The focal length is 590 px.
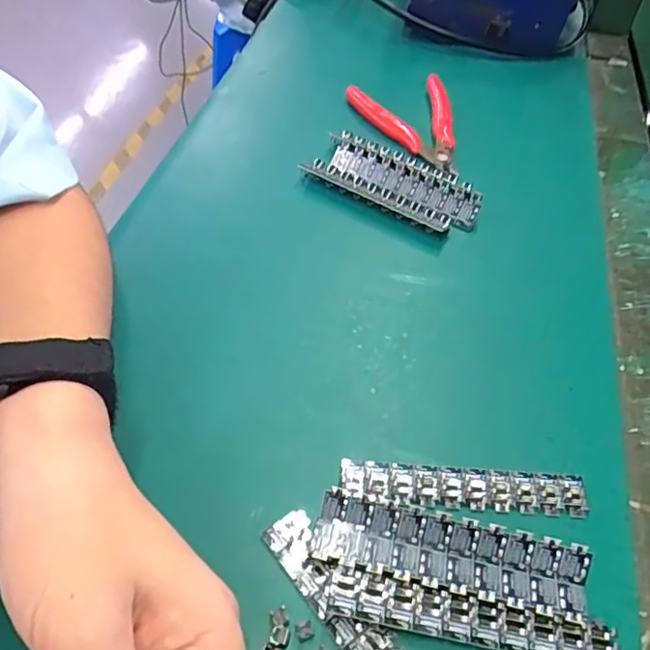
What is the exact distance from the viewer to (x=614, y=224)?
40.3cm

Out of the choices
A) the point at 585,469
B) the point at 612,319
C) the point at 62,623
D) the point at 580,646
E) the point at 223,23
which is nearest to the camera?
the point at 62,623

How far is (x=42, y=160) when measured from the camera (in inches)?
11.53

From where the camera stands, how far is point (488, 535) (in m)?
0.239

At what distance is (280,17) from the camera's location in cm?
59.2

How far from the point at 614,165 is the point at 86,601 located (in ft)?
1.482

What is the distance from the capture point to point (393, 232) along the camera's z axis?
0.381 meters

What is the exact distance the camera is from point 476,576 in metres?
0.231

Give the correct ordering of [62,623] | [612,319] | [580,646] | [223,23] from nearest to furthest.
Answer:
[62,623], [580,646], [612,319], [223,23]

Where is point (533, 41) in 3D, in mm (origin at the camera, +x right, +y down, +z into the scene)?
(193, -262, 557)

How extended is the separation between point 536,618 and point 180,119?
6.008 ft

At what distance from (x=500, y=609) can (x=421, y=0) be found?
0.509 m

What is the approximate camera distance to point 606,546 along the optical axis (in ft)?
0.813

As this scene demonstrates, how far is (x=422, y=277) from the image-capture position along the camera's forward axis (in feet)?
1.159

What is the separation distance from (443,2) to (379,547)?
1.468 feet

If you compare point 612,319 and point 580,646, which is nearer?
point 580,646

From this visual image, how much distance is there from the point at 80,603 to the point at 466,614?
14.1 cm

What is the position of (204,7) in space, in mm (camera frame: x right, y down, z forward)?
(-258, -682, 1301)

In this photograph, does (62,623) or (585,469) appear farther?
(585,469)

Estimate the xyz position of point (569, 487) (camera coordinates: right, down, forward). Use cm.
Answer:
(11.0, 7.3, 26.4)

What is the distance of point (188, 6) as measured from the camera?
135.0cm

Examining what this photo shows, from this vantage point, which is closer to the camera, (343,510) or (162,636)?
(162,636)
